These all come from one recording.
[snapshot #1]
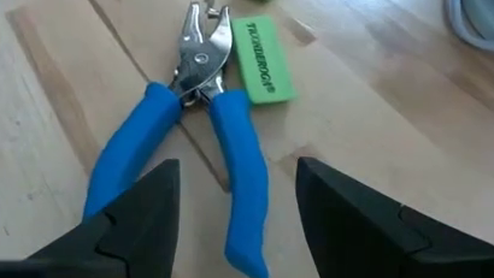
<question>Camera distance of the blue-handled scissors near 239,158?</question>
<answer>0.15 metres.</answer>
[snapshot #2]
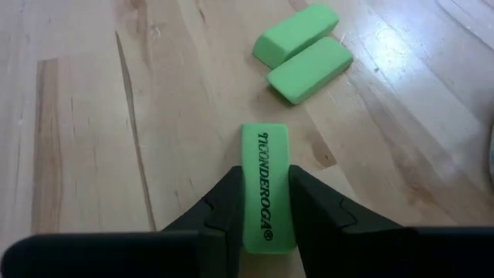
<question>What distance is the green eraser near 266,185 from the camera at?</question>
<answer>0.10 metres.</answer>
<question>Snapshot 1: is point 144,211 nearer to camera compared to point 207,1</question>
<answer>Yes.</answer>
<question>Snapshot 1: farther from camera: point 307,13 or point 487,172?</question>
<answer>Point 307,13.</answer>
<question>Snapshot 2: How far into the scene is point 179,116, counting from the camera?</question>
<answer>0.12 metres.</answer>
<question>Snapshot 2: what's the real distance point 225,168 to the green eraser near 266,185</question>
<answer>0.02 metres.</answer>
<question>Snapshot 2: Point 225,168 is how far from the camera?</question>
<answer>0.11 metres.</answer>
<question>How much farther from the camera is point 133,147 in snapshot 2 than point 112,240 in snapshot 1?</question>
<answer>0.05 metres.</answer>
